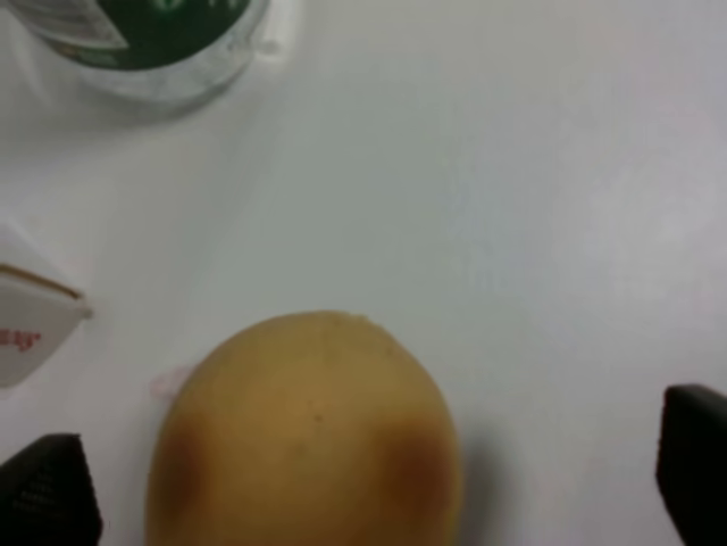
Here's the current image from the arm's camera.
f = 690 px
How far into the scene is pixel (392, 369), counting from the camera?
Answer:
12.7 cm.
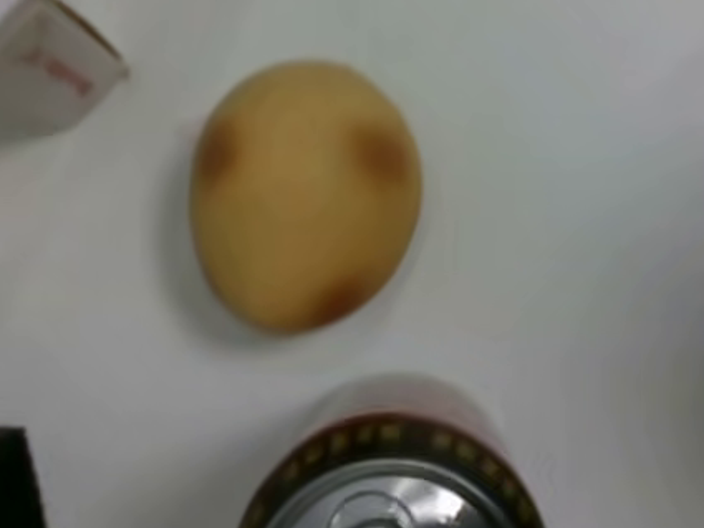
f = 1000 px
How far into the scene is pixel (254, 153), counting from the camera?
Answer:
25.1 cm.
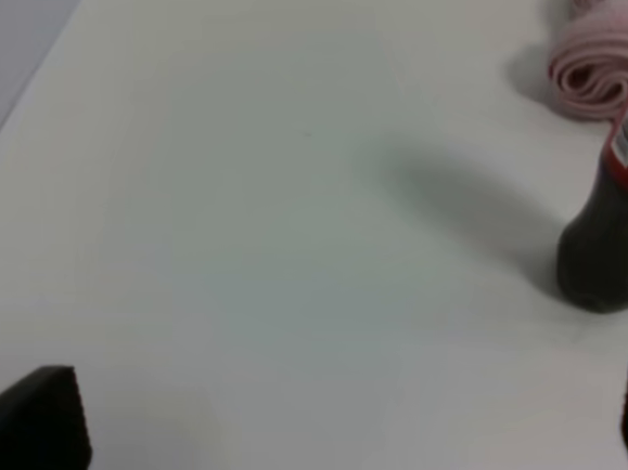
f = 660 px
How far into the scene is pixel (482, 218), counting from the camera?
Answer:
41.7 cm.
